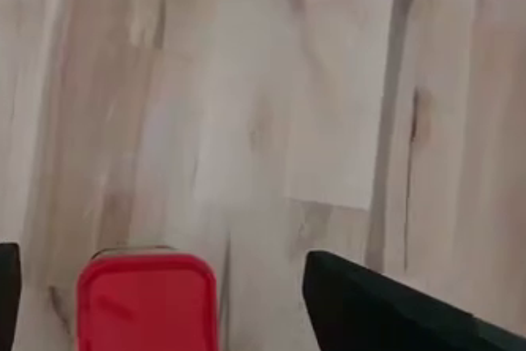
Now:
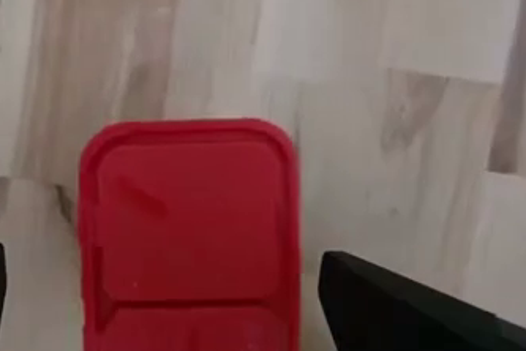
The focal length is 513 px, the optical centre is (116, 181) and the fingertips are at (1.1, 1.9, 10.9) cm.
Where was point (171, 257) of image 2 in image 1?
[137, 346]
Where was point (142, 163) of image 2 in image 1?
[118, 286]
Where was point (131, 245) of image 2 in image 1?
[111, 339]
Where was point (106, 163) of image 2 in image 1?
[94, 286]
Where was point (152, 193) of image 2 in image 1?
[124, 305]
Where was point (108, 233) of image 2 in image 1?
[95, 331]
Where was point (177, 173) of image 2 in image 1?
[140, 291]
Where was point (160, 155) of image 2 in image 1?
[129, 279]
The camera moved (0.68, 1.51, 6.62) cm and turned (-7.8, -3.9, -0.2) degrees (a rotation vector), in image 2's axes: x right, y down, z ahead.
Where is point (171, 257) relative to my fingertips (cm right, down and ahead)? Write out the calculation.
Match in image 1: (137, 346)
Lens distortion: small
Without the rotation = (137, 346) rotated by (7.8, 3.9, 0.2) degrees = (170, 272)
Disparity in y = 272 - 257 = 15 px
Pixels from centre = 272 - 181 = 91 px
Depth = (focal length × move down - pixels from centre × move ahead) / disparity = (513 × 1.51 - 91 × 6.62) / 15 = (774.63 - 602.42) / 15 = 172.21 / 15 = 11.5 cm
Right of the camera = (x - centre x) × depth / focal length = (171 - 116) × 11.5 / 513 = 1.2 cm
Down from the camera = (y - centre y) × depth / focal length = (257 - 181) × 11.5 / 513 = 1.7 cm
Offset = (right, down, depth) - fingertips = (1.2, 1.7, 11.5) - (1.1, 1.9, 10.9) = (0.1, -0.2, 0.6) cm
Would closing now pinch that exact spot? maybe
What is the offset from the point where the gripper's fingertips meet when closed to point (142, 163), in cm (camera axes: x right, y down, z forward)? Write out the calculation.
Match in image 1: (118, 286)
Lens distortion: small
Without the rotation = (118, 286) rotated by (7.8, 3.9, 0.2) degrees = (152, 215)
Disparity in y = 215 - 163 = 52 px
Pixels from centre = 215 - 181 = 34 px
Depth = (focal length × move down - pixels from centre × move ahead) / disparity = (513 × 1.51 - 34 × 6.62) / 52 = (774.63 - 225.08) / 52 = 549.55 / 52 = 10.6 cm
Right of the camera = (x - centre x) × depth / focal length = (142 - 116) × 10.6 / 513 = 0.5 cm
Down from the camera = (y - centre y) × depth / focal length = (163 - 181) × 10.6 / 513 = -0.4 cm
Offset = (right, down, depth) - fingertips = (0.5, -0.4, 10.6) - (1.1, 1.9, 10.9) = (-0.6, -2.3, -0.3) cm
Would closing now pinch that exact spot? no
